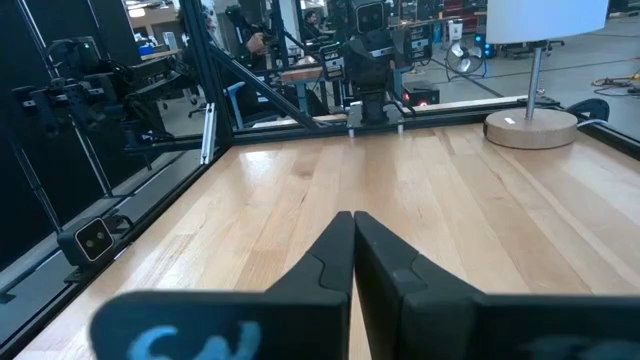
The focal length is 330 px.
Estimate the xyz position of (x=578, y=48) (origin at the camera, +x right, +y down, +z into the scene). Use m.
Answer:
(3.425, -1.729, 4.181)

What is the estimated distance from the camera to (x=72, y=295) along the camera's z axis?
0.359 m

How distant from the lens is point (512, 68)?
412.9cm

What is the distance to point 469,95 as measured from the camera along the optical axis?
11.281ft

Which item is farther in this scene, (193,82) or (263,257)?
(193,82)

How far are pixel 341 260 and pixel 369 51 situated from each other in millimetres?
541

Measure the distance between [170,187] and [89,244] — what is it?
217mm

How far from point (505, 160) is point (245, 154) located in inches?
20.51

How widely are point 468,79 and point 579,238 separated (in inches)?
168.67

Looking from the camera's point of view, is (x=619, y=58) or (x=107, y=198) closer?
(x=107, y=198)

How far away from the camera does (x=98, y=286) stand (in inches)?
14.77

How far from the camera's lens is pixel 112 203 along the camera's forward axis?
264.7 centimetres

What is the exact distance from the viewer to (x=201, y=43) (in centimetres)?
68.9

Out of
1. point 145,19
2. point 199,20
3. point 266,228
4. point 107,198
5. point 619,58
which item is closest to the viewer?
point 266,228

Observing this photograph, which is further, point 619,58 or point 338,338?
point 619,58

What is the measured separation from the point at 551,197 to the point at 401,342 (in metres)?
0.456

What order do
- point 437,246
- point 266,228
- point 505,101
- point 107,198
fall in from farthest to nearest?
point 107,198 > point 505,101 > point 266,228 > point 437,246

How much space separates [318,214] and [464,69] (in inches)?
180.42

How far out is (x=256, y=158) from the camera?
2.314 ft

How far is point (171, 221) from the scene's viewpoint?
49.5 centimetres

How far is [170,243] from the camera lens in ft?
1.447

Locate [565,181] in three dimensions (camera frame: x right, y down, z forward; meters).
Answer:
(0.346, 0.001, 0.445)

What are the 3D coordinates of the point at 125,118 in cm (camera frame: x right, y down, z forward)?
(-46.4, -15.2, 78.2)
